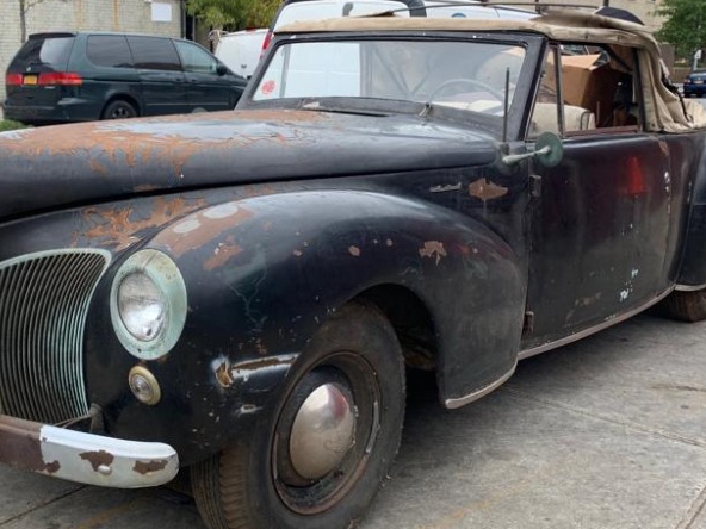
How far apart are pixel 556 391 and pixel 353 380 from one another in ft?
5.76

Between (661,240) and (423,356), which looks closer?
(423,356)

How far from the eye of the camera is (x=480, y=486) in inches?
132

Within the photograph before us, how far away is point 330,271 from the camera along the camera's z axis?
256 centimetres

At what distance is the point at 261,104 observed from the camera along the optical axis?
4282 millimetres

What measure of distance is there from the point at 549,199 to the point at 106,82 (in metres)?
11.2

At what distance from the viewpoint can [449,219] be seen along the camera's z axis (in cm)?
312

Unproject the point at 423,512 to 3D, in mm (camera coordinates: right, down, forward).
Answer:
(233, 829, 3154)

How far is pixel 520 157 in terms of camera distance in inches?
138

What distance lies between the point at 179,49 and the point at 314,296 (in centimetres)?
1318

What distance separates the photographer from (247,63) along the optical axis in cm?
1758

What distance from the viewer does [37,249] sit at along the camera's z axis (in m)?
2.57

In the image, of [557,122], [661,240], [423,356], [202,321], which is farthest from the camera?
[661,240]

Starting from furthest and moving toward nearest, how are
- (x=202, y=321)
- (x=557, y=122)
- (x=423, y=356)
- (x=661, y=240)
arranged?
(x=661, y=240) > (x=557, y=122) > (x=423, y=356) > (x=202, y=321)

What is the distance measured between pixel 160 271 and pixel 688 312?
12.8ft

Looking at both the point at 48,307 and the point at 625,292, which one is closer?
the point at 48,307

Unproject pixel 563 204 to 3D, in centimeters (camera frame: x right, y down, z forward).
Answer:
(84, -24, 379)

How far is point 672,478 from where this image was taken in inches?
139

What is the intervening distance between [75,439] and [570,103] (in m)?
2.95

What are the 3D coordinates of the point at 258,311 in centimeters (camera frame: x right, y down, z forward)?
(-24, 12, 238)

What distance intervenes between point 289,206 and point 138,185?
0.44m

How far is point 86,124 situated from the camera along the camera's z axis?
3.13 m

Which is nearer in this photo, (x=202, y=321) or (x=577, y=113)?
(x=202, y=321)
